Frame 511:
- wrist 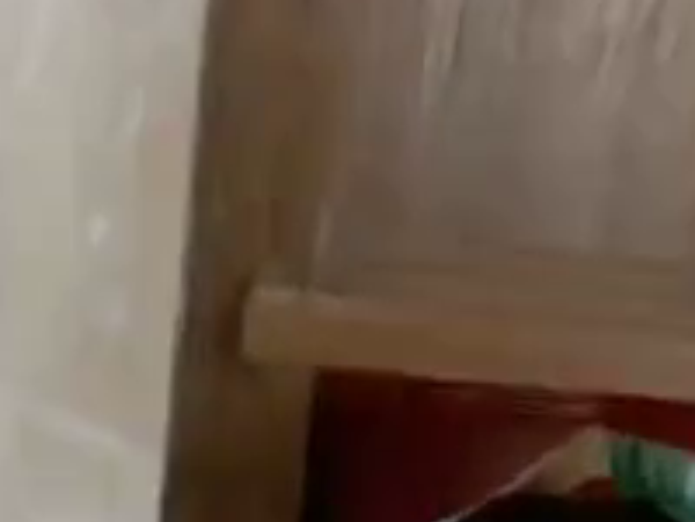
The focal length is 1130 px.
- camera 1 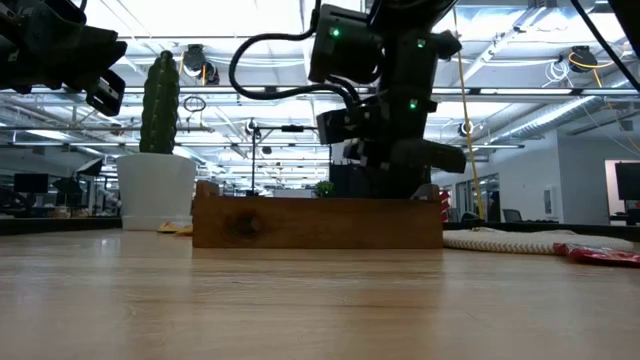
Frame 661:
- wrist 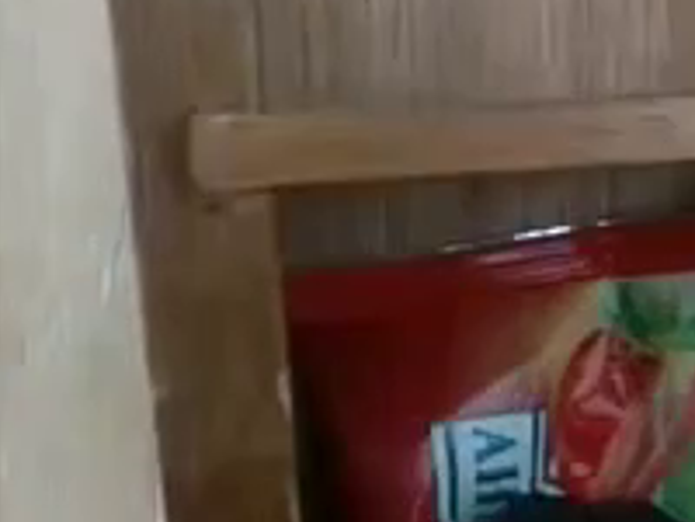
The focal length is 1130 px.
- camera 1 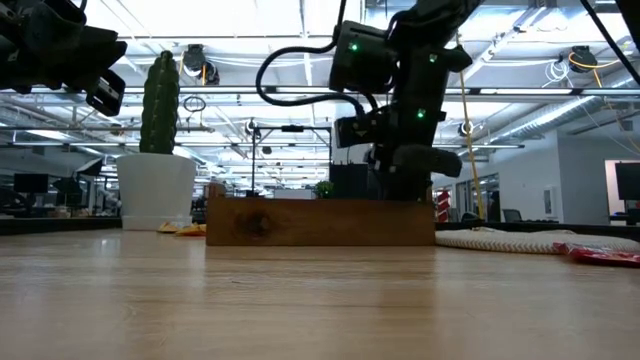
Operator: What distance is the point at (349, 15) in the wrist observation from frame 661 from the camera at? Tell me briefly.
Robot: Depth: 0.108 m.
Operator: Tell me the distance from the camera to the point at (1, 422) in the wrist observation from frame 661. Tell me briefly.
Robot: Maybe 0.113 m.
